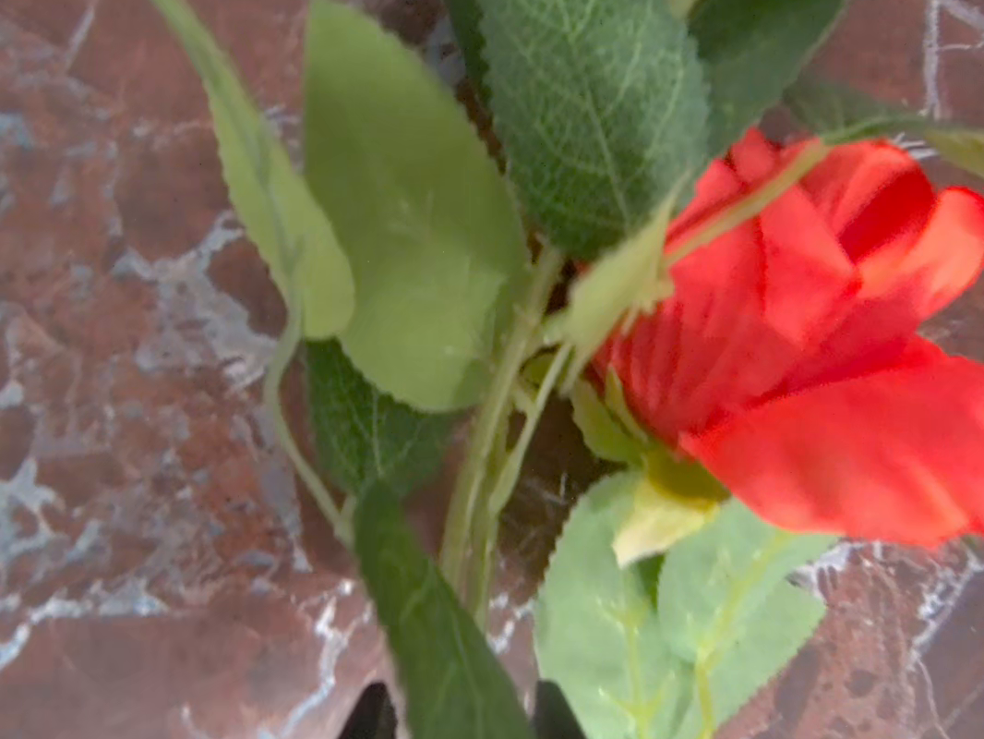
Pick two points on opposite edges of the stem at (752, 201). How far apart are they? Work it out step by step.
Real size ≈ 2.8 cm
Opposite edges: (670, 266), (825, 145)
Apparent size = sqrt((825 - 670)^2 + (266 - 145)^2) = 197 px
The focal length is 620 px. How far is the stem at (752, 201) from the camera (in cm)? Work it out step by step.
Distance from the camera = focal length * real size / apparent size = 620 * 2.8 / 197 = 8.8 cm
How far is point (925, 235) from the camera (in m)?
0.09
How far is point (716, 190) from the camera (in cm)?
9.2
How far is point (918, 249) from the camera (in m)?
0.09
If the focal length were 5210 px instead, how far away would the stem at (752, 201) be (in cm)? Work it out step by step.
Distance from the camera = focal length * real size / apparent size = 5210 * 2.8 / 197 = 74.1 cm
